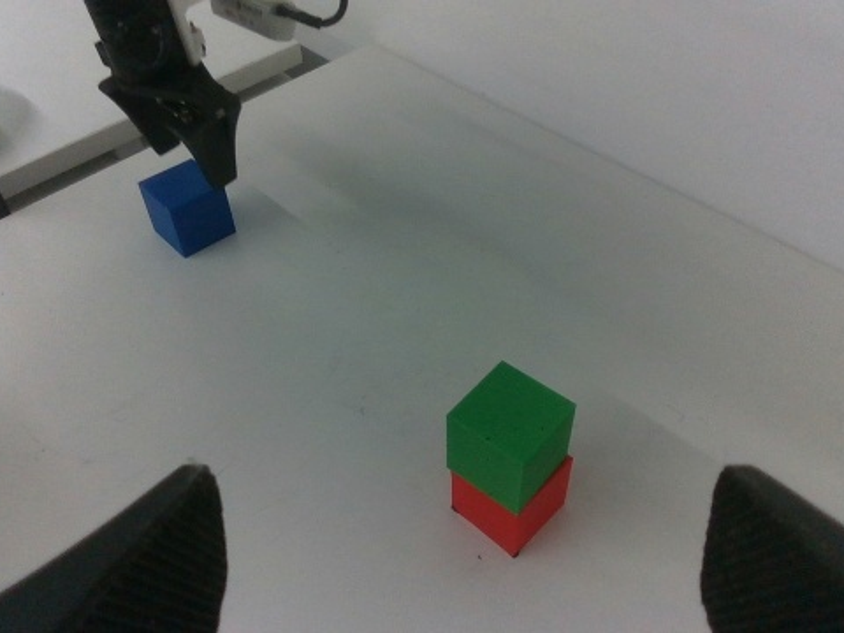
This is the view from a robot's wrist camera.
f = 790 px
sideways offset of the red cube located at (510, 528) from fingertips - Right by 4.2 centimetres
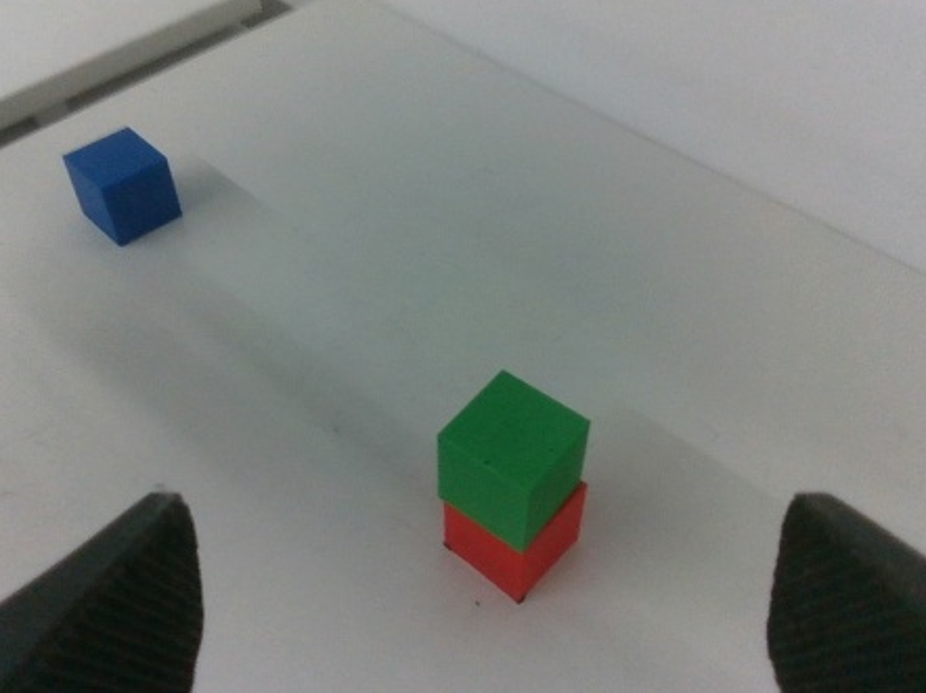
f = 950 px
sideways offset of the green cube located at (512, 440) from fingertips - Right by 2.5 centimetres
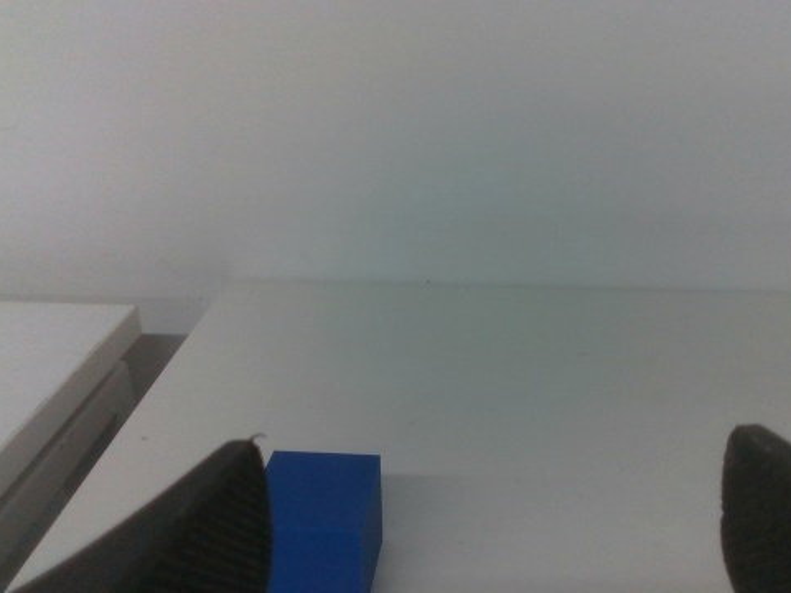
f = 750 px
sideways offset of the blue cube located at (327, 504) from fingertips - Left by 6.4 centimetres
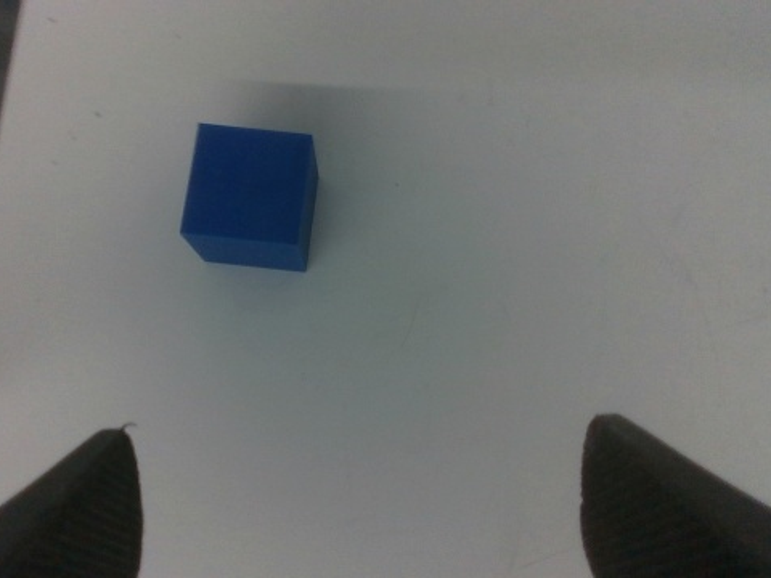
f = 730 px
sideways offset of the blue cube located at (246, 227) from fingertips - Left by 4.0 centimetres
